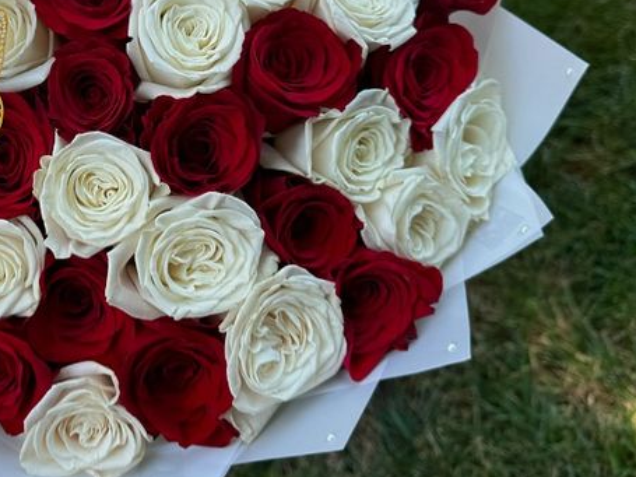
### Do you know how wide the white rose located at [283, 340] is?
about 7.2 centimeters

